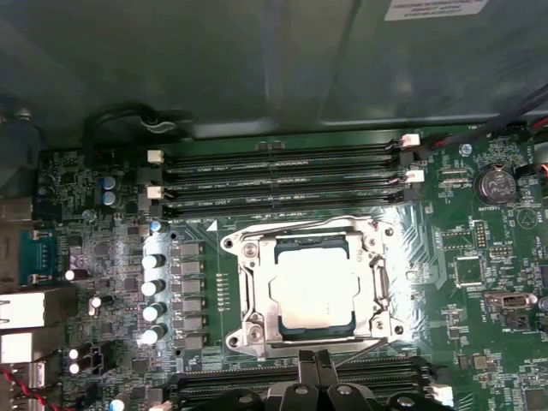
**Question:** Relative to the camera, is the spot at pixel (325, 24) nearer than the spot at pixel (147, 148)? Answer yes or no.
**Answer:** yes

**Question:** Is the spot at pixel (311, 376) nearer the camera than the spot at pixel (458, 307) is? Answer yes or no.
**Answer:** yes

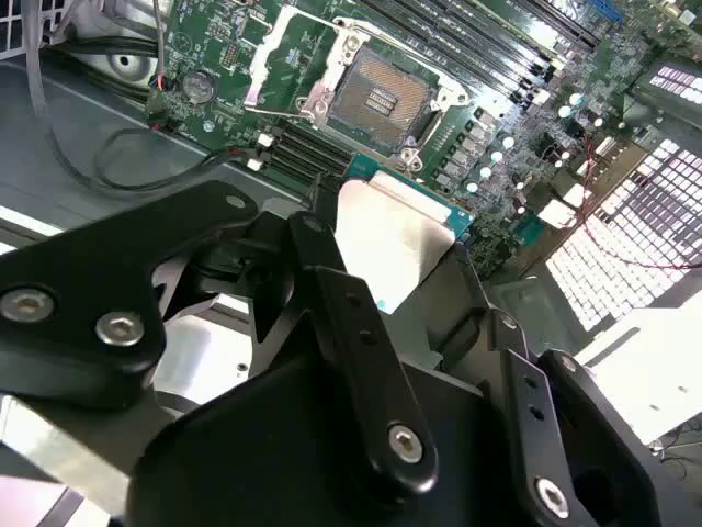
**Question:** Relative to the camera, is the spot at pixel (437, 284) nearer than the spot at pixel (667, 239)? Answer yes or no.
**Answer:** yes

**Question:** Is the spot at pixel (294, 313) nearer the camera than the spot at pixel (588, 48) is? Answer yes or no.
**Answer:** yes

